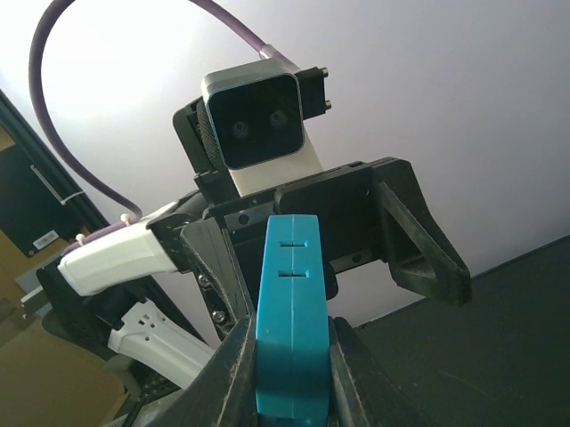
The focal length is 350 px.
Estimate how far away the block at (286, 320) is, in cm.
7.9
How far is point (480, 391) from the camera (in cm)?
44.7
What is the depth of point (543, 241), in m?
0.67
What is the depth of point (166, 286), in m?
0.78
